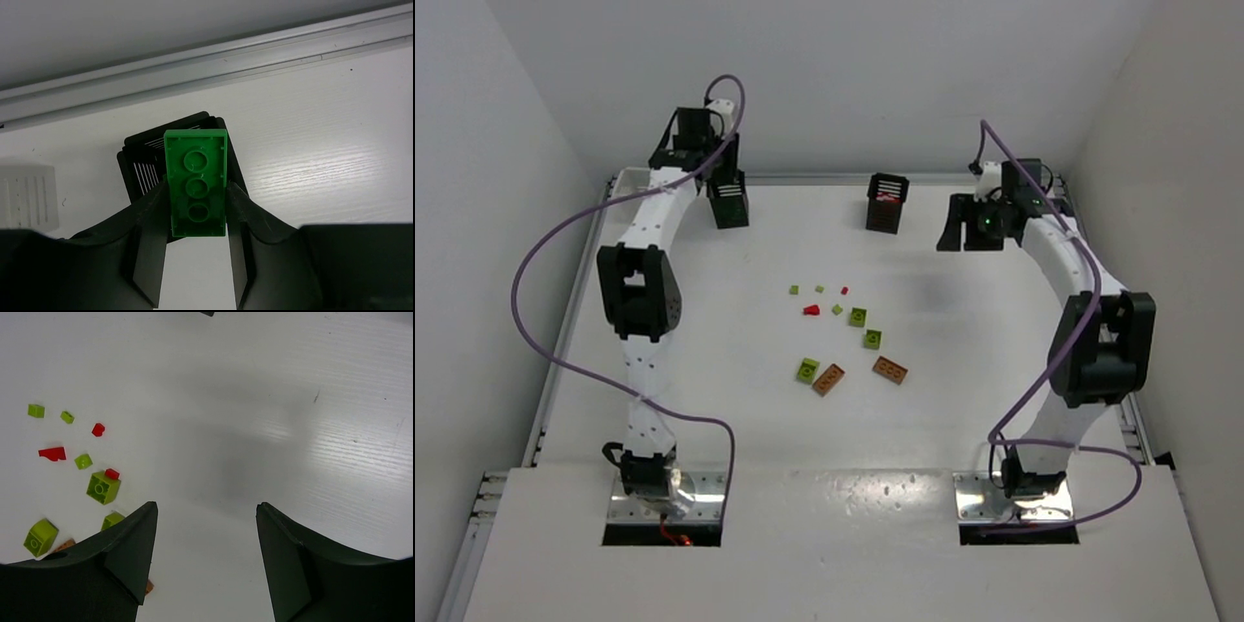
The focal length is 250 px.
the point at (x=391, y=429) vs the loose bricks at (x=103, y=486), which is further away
The loose bricks at (x=103, y=486)
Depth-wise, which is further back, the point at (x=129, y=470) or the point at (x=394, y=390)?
The point at (x=129, y=470)
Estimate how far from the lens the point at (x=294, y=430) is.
10.4 inches
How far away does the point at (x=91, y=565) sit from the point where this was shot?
2.6 inches
